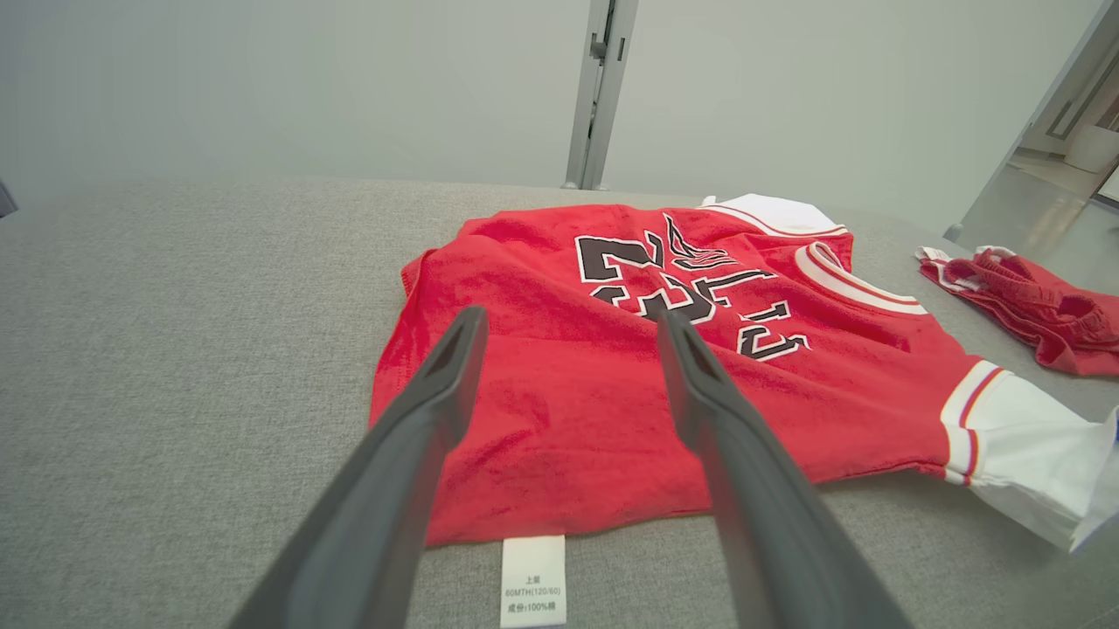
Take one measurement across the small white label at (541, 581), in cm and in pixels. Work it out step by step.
Actual size: about 2.6 cm
Edge pixels: (501, 582), (565, 581)
Size in the image = sqrt((565 - 501)^2 + (582 - 581)^2) = 64 px
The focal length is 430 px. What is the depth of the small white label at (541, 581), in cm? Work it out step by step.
Distance = focal length * actual size / size in the image = 430 * 2.6 / 64 = 17.5 cm
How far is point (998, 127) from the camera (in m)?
0.905
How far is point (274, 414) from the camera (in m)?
0.201
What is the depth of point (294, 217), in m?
0.342
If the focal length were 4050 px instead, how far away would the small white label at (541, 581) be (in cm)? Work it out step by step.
Distance = focal length * actual size / size in the image = 4050 * 2.6 / 64 = 164.5 cm
